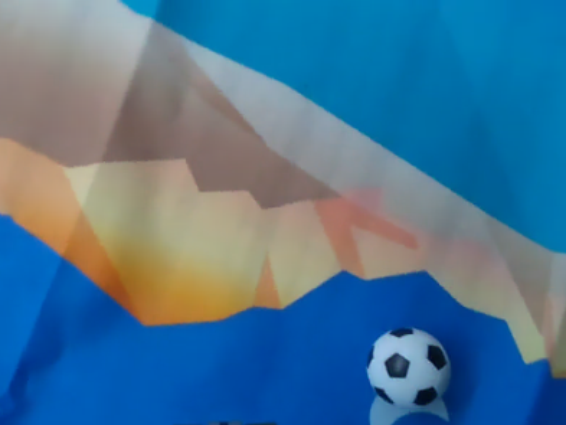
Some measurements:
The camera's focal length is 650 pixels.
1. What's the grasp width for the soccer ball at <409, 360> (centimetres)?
Just about 3.5 cm.
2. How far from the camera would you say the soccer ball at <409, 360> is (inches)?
11.0 in, roughly.
